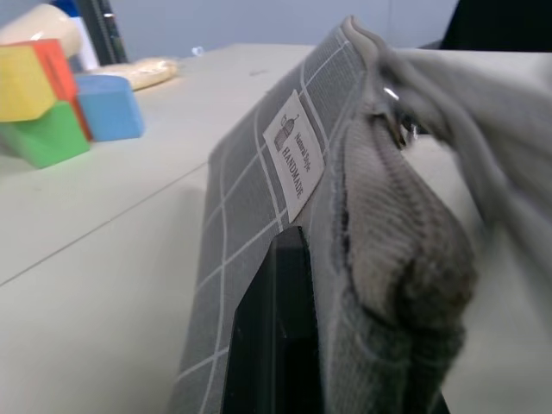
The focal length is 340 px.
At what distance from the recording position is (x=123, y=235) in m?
0.219

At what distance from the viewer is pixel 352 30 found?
4.94 inches

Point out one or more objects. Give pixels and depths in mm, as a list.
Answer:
- small white label [297, 160]: 122 mm
- grid pouch [258, 241]: 125 mm

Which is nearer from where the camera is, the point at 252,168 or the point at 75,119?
the point at 252,168

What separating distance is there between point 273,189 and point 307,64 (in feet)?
0.189

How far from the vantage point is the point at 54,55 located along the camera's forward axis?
31.7cm

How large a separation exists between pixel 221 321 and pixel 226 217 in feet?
0.172

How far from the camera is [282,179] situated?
0.127 metres

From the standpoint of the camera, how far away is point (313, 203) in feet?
0.327

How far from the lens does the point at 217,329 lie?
123 mm

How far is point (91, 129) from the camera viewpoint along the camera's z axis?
355mm

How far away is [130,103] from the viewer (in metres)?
0.352

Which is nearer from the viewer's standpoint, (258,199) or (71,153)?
(258,199)

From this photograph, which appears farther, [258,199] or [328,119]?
[258,199]

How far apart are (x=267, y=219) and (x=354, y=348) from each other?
0.075 metres

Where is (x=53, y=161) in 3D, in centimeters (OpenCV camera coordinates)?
(-21.2, -4.5, 32.3)

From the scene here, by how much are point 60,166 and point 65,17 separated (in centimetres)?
22.7

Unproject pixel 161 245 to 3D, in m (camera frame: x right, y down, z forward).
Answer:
(-0.069, 0.022, 0.207)
